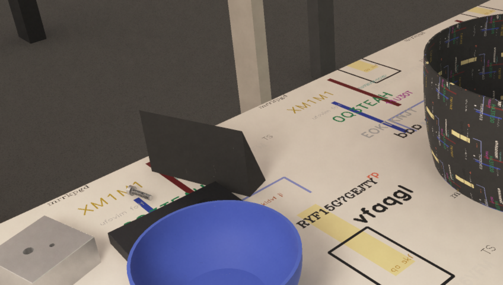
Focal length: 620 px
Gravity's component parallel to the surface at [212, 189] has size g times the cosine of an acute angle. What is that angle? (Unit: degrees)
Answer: Approximately 90°
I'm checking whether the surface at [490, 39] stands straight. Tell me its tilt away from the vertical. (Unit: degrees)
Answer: Approximately 2°
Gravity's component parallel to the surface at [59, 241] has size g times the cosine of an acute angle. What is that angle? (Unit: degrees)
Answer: Approximately 90°
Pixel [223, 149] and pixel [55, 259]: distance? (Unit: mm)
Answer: Approximately 201 millimetres
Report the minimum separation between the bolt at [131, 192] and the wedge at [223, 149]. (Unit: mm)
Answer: Approximately 41 millimetres
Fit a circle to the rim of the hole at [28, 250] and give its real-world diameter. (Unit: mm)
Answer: Approximately 10 millimetres
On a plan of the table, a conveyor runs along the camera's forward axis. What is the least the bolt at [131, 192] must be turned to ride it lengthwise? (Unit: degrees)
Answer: Approximately 50°
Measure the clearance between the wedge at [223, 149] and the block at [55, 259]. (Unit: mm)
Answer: Approximately 146 millimetres
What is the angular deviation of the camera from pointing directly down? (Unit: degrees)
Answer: Approximately 60°
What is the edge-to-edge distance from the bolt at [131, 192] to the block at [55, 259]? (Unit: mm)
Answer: Approximately 93 millimetres
